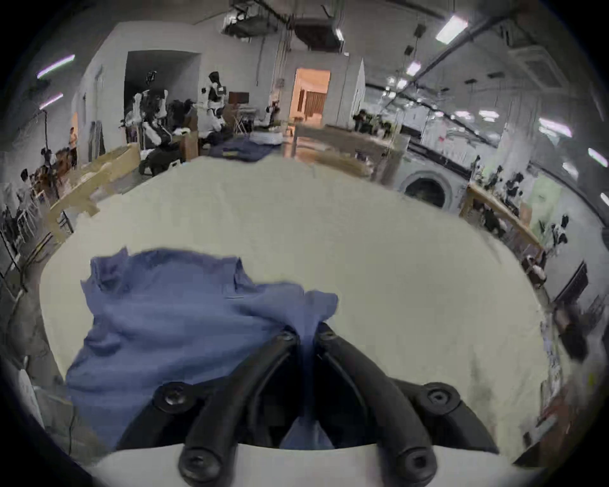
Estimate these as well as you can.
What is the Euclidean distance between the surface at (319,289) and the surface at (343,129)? 1.42 meters
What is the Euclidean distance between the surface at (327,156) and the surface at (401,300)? 1.65 meters
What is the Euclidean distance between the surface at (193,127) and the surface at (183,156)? 2.03 meters
